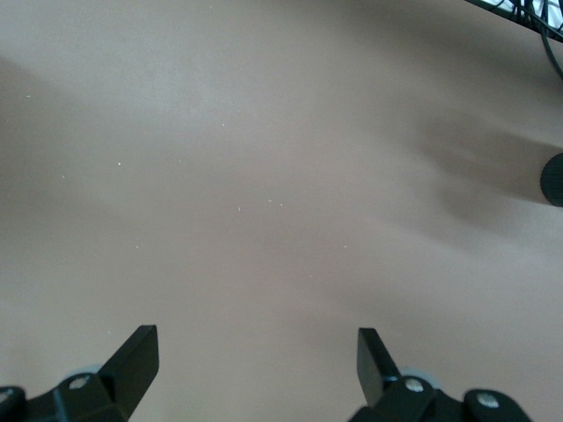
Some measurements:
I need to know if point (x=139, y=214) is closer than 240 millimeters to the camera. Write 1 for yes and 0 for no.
0
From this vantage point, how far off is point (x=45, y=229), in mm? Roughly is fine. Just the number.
599
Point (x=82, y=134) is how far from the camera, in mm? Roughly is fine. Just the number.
578
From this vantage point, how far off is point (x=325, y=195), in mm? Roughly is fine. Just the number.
580
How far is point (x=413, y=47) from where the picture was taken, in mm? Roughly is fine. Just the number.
547
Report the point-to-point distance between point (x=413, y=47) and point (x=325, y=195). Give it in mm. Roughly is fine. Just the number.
280
